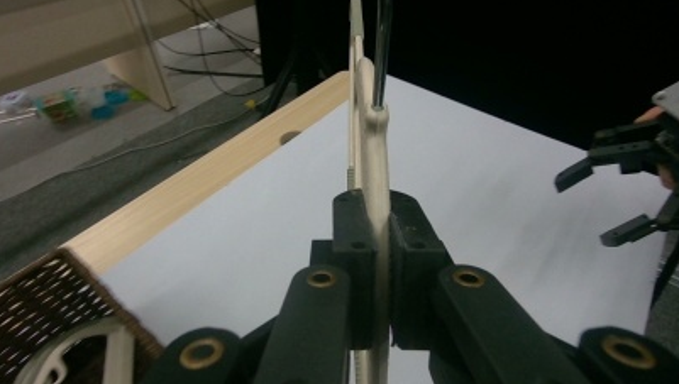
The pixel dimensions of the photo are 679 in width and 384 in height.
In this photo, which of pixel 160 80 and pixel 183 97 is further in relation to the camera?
pixel 183 97

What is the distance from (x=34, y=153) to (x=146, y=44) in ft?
2.050

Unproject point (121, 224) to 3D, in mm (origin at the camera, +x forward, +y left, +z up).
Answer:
(479, 286, -42)

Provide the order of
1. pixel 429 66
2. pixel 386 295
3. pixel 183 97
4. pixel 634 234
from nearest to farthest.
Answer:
1. pixel 386 295
2. pixel 634 234
3. pixel 429 66
4. pixel 183 97

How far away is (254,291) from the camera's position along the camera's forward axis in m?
0.403

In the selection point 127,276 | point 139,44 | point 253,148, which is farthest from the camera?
point 139,44

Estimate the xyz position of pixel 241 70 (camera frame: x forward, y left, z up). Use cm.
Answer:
(190.7, 50.9, 63.2)

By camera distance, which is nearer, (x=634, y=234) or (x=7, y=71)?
(x=634, y=234)

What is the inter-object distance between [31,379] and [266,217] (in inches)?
10.42

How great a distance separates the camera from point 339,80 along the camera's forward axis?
73.4 cm

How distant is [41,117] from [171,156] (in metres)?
0.686

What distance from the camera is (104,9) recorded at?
4.182ft

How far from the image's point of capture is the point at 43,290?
30.1 centimetres

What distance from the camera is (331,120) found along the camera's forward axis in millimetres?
614

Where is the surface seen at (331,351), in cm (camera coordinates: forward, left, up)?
(5.3, 0.1, -2.3)

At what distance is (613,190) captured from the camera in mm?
520

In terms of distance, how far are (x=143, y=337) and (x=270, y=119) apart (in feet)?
1.494

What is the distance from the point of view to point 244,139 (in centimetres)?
60.5

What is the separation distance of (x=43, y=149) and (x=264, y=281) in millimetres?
1572

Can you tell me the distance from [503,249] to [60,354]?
0.469 m

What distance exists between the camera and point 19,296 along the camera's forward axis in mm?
289

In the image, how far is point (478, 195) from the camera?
507 millimetres

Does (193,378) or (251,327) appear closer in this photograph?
(193,378)
